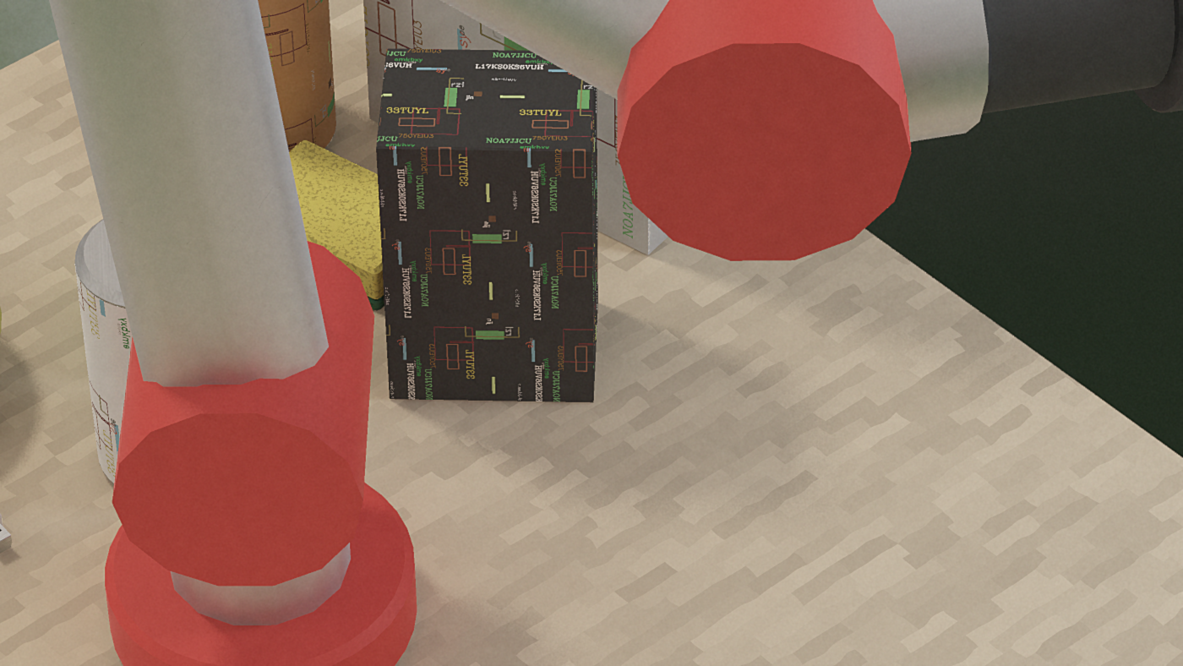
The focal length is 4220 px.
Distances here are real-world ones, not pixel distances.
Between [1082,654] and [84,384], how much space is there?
46.3cm

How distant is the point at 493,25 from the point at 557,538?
1.345ft

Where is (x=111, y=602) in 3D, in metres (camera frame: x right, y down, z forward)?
(-0.199, 0.111, 1.747)

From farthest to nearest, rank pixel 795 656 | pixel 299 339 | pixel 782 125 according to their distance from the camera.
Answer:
1. pixel 795 656
2. pixel 299 339
3. pixel 782 125

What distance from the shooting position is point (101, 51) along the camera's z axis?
153.0 cm

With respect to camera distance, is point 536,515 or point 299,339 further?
point 536,515

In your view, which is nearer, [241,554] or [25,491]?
[241,554]

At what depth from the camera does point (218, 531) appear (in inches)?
65.82

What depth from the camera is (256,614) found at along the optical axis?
1729 mm

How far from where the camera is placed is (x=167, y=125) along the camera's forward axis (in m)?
1.549

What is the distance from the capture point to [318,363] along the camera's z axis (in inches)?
65.49

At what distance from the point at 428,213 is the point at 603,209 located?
16.4 centimetres

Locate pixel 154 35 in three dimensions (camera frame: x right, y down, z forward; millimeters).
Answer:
(-157, -107, 1520)

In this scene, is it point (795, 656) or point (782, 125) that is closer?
point (782, 125)

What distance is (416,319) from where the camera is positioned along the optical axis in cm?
184.5

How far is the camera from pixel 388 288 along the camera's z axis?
1.834m

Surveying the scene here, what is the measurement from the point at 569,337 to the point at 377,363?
10.0 cm

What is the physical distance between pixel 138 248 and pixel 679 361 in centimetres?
36.9

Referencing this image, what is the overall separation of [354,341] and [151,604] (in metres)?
0.147

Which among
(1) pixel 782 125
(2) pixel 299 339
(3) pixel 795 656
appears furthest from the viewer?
(3) pixel 795 656

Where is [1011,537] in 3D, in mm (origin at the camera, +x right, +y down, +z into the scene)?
(180, 88, 1816)

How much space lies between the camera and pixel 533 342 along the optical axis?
72.95 inches

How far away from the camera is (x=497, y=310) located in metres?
1.841
